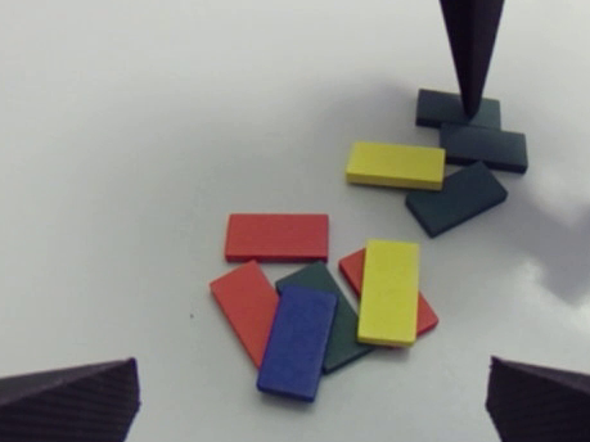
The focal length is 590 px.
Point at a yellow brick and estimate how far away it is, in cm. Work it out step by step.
Position in the image: (382, 165)
Opposite edges: (348, 161), (444, 170)
Apparent size = sqrt((444 - 348)^2 + (170 - 161)^2) = 96 px
Physical size ≈ 4.3 cm
Distance from the camera = focal length * physical size / apparent size = 590 * 4.3 / 96 = 26.4 cm
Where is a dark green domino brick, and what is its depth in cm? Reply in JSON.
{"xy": [473, 190], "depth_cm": 24.9}
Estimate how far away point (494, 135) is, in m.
0.267
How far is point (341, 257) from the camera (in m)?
0.238
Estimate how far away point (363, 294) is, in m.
0.216
